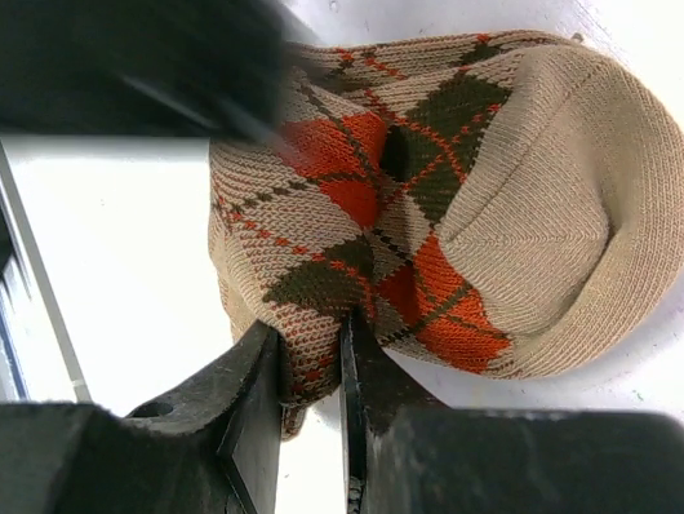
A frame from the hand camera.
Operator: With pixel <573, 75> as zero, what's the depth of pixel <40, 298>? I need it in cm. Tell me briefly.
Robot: About 20.7cm further away.
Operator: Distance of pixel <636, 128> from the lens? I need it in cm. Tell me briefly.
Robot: It's roughly 9.5cm from the lens.
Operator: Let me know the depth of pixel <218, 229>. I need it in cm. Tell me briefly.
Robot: Roughly 12.6cm from the viewpoint.
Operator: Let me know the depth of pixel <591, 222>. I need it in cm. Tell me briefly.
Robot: 10.0cm.
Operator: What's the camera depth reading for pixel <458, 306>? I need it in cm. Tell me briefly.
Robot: 11.7cm or so.
